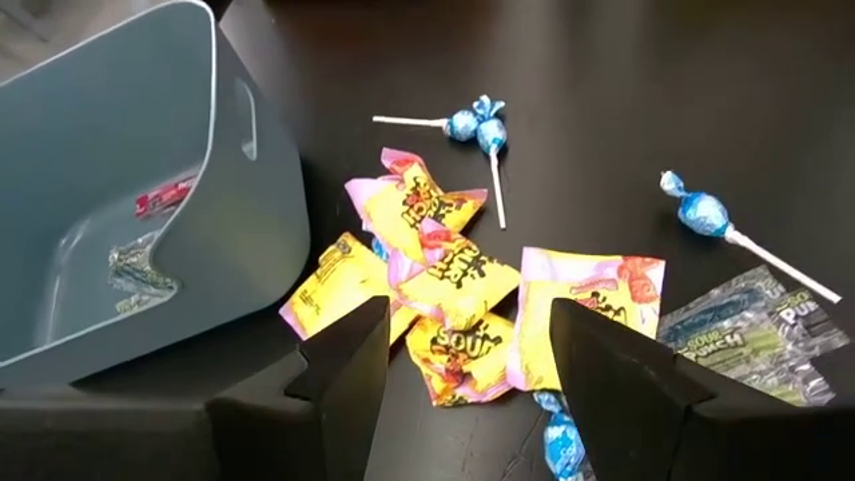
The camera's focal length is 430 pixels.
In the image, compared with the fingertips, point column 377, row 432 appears lower.
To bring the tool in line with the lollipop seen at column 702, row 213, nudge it right.
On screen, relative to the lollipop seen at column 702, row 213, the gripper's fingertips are lower.
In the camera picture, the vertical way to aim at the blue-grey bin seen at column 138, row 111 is up.
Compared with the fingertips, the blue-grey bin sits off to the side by 0.233 m to the left.
